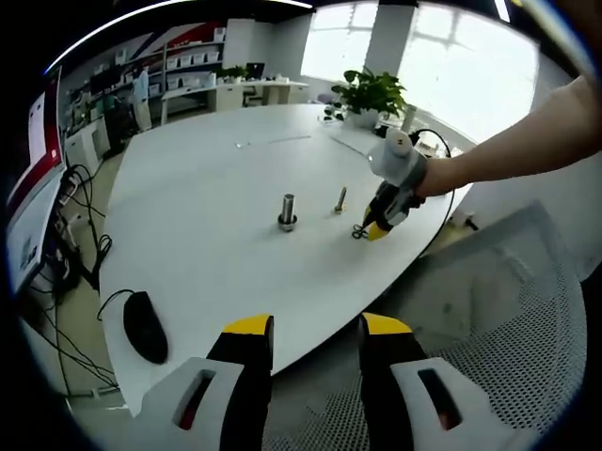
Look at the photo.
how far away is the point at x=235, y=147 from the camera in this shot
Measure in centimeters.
57.4 cm.

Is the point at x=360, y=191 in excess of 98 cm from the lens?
No.

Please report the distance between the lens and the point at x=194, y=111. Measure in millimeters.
3578 mm.

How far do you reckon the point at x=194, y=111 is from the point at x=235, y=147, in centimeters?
477.3 cm.

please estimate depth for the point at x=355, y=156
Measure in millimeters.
647 mm.

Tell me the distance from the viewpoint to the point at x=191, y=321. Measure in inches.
8.4 in.

